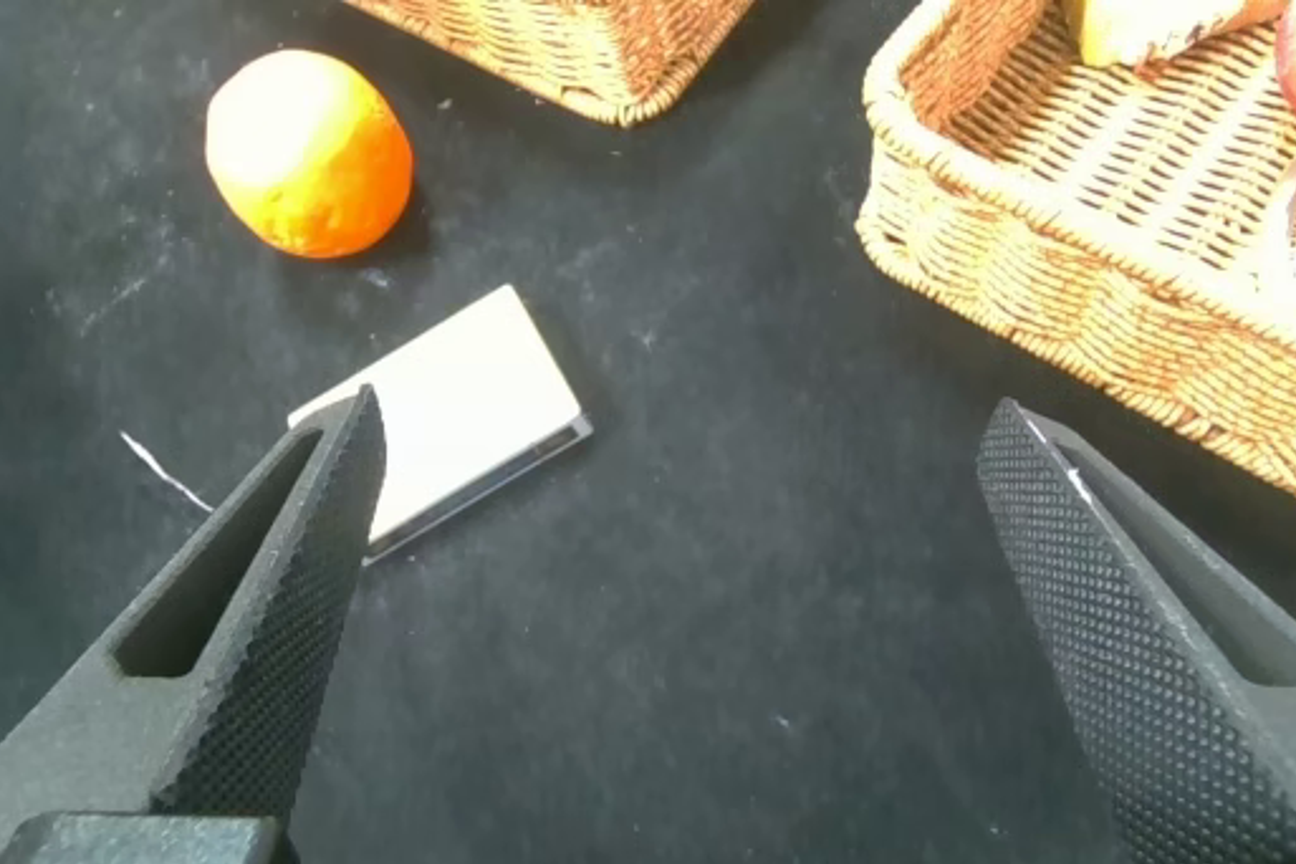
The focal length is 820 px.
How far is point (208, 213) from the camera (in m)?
0.374
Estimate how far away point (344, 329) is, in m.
0.334
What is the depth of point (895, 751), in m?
0.236
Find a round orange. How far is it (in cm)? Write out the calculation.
Location: (309, 152)
Endpoints: (243, 221), (375, 88)
Span in the image = √((375 − 243)² + (221 − 88)²) = 187 px
Physical span ≈ 7.0 cm
Distance from the camera = focal length × physical span ÷ span in the image = 820 × 7.0 ÷ 187 = 30.7 cm
